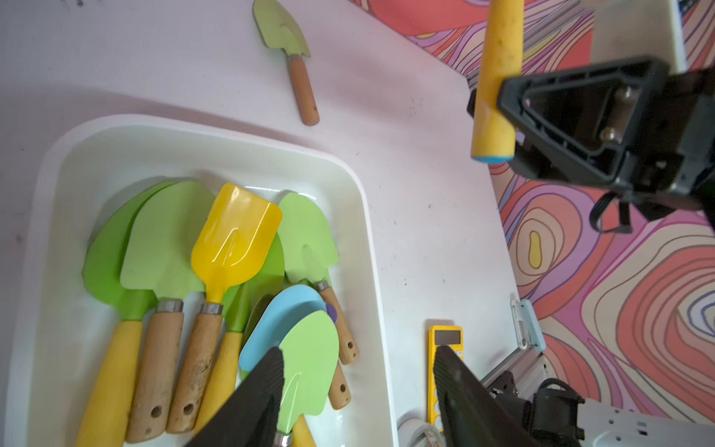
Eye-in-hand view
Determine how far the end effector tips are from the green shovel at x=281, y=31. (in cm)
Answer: 39.5 cm
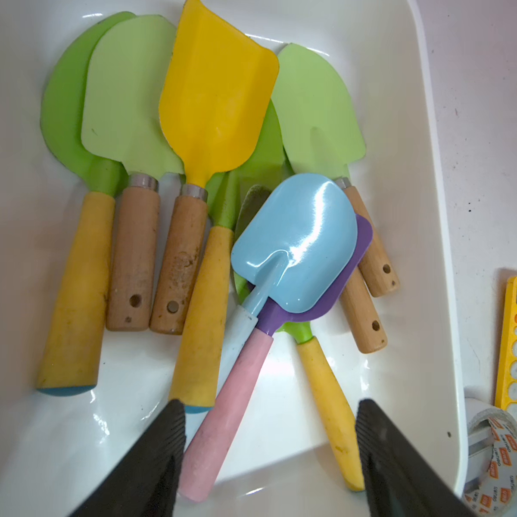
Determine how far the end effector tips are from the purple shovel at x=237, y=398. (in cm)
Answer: 9.6 cm
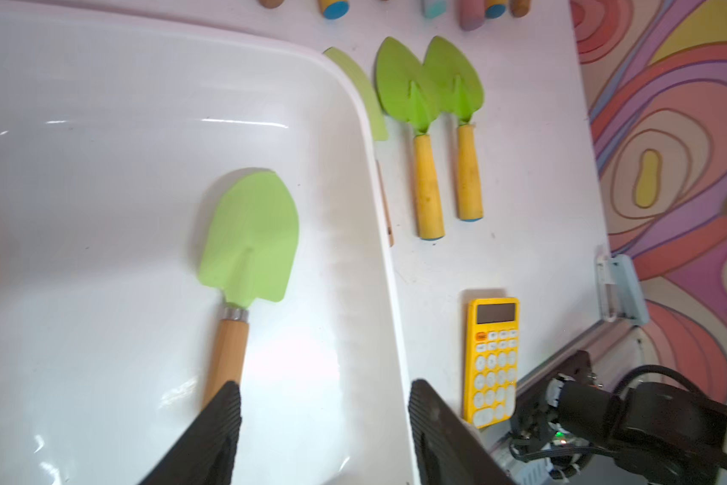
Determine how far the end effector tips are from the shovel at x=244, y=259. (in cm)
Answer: 13.9 cm
